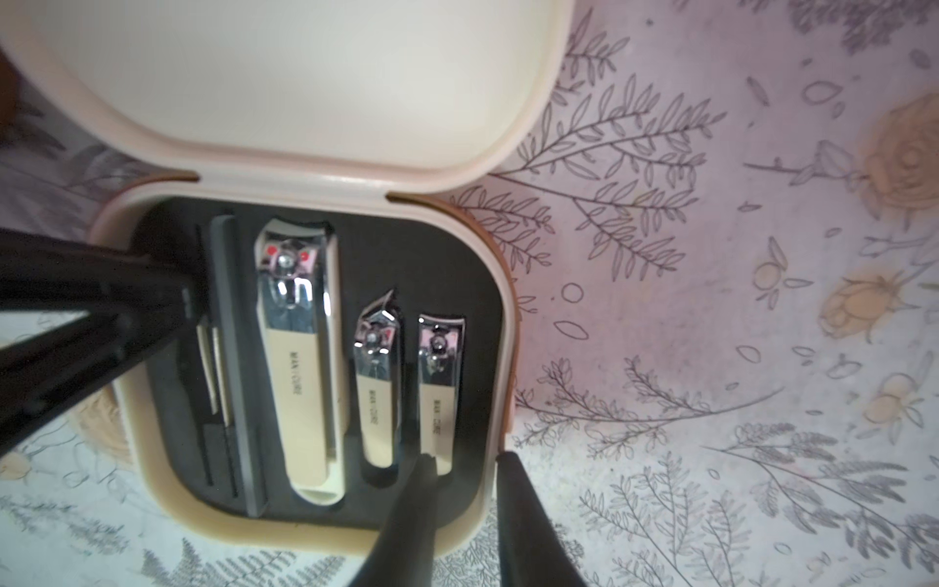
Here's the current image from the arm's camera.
<question>Considering only the image's vertical axis, to reach the cream case seen at (367,66), which way does the small clipper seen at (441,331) need to move?</question>
<answer>up</answer>
<question>Is the small clipper thinner than 3 cm in width? Yes or no?</question>
<answer>Yes</answer>
<question>Picture-wise, does getting the nail clipper set case seen at (340,368) to the cream case seen at (367,66) require moving it down or up?</question>
<answer>up</answer>
<question>to bring the cream case seen at (367,66) to the nail clipper set case seen at (340,368), closer to camera or farther from camera?</question>
<answer>farther</answer>
